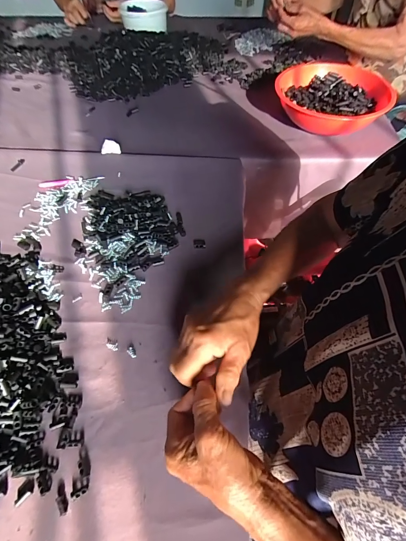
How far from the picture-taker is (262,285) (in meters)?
0.327

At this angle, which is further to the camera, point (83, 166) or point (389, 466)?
point (83, 166)

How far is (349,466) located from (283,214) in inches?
24.49

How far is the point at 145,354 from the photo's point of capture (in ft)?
1.198

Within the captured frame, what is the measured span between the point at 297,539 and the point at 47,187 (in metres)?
0.594

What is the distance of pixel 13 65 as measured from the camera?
84.3 cm

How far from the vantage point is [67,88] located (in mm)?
794

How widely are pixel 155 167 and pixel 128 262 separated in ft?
0.822

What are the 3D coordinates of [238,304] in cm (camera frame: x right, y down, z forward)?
(3.9, 3.7, 31.0)

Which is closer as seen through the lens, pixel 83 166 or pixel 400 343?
pixel 400 343

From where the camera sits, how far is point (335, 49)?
85.0 cm

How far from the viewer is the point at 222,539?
269mm

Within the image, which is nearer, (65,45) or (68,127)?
(68,127)

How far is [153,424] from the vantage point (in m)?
0.322

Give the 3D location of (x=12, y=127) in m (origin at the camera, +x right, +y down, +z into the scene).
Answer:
(-0.447, -0.338, 0.672)

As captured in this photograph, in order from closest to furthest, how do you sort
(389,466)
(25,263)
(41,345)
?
(389,466)
(41,345)
(25,263)

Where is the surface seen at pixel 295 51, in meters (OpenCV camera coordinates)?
(0.301, -0.708, 0.902)

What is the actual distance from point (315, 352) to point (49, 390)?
0.298 meters

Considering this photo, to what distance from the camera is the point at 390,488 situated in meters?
0.164

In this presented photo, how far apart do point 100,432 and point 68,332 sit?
13.2 cm

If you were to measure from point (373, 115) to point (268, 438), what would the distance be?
625mm

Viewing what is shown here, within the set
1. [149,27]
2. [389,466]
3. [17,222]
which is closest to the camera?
[389,466]

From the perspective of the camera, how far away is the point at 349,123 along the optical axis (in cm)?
56.7
